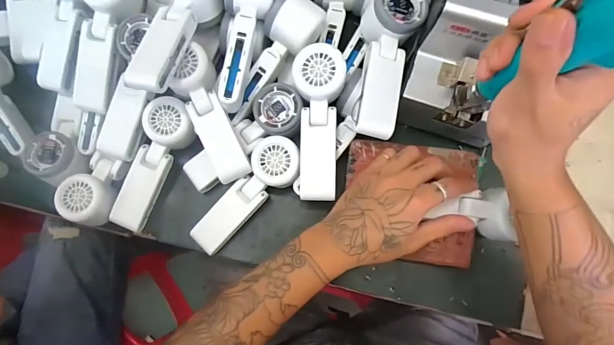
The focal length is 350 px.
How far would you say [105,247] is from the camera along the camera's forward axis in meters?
0.569

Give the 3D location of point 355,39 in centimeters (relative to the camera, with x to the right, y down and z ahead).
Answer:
(5.7, -16.1, 44.1)

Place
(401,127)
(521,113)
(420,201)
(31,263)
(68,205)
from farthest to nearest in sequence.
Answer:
1. (31,263)
2. (401,127)
3. (68,205)
4. (420,201)
5. (521,113)

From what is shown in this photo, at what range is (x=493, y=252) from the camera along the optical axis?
0.435m

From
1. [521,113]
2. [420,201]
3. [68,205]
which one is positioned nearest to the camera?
[521,113]

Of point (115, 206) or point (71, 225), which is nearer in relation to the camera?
point (115, 206)

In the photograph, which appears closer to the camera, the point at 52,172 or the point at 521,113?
the point at 521,113

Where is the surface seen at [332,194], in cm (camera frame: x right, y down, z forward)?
(2.7, 2.4, 38.9)

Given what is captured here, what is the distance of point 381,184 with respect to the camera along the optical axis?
34.8cm

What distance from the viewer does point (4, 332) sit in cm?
50.3

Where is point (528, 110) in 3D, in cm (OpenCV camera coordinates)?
(14.7, -4.1, 25.1)

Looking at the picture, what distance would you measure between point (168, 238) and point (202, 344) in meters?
0.143

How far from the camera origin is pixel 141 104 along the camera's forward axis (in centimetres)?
40.7

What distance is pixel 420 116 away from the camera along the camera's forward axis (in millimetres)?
455

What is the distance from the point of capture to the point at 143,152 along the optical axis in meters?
0.412

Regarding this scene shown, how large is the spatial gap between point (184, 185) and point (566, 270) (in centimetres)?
39.3

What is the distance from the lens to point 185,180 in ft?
1.417

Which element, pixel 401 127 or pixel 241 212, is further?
pixel 401 127

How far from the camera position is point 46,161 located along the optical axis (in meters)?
0.396

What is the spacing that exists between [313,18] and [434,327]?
499 millimetres

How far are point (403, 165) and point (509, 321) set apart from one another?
0.233m

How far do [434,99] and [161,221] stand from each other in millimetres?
352

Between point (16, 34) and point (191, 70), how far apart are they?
0.292 meters
